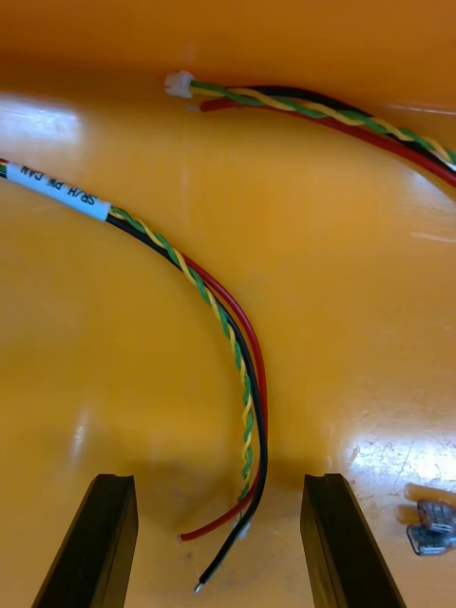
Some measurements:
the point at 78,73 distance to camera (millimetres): 78
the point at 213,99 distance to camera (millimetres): 78
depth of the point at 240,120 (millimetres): 80
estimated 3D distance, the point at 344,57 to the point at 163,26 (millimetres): 31
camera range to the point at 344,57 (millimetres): 64
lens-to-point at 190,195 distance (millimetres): 85
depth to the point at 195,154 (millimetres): 83
